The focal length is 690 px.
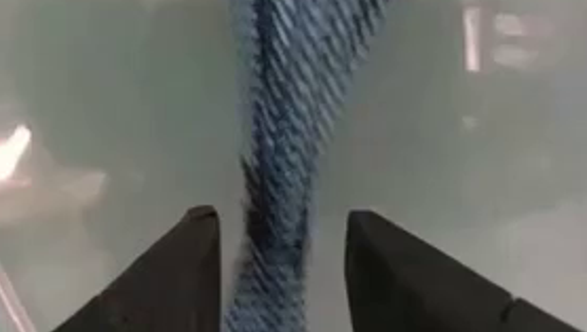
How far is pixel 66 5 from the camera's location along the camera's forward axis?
4.16 inches

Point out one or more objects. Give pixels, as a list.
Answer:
- teal-green cable (281,9)

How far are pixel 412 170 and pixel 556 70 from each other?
27mm

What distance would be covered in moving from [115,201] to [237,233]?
0.87 inches

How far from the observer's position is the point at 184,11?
10.7cm

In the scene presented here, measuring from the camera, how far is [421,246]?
0.304ft

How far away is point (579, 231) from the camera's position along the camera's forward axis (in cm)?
12.1

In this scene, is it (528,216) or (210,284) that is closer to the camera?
(210,284)

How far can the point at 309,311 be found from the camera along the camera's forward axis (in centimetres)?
12.6

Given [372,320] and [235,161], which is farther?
[235,161]

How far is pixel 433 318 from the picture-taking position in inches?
2.94

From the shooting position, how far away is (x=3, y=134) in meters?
0.114

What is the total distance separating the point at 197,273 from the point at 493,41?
2.35 inches

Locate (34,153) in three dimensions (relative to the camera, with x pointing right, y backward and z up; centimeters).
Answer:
(-4.5, -11.5, 0.2)

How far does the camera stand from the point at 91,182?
0.384ft

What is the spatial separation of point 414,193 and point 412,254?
0.095ft

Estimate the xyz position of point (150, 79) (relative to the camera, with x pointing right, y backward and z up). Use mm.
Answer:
(-24, -111, 14)
